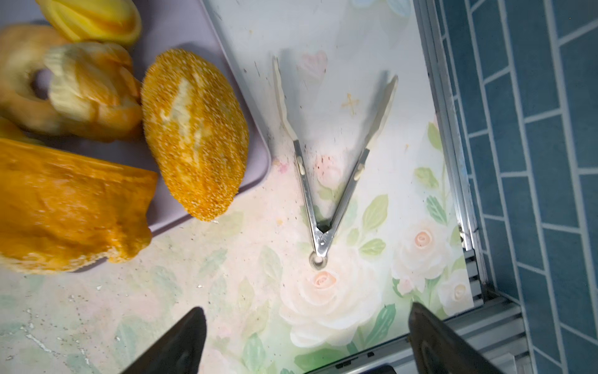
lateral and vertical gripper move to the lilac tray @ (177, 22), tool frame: 14.5 cm left and 14.7 cm up.
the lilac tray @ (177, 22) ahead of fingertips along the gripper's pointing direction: 24.6 cm.
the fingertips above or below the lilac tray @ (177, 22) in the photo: Below.
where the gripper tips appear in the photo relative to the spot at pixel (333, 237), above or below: Below.
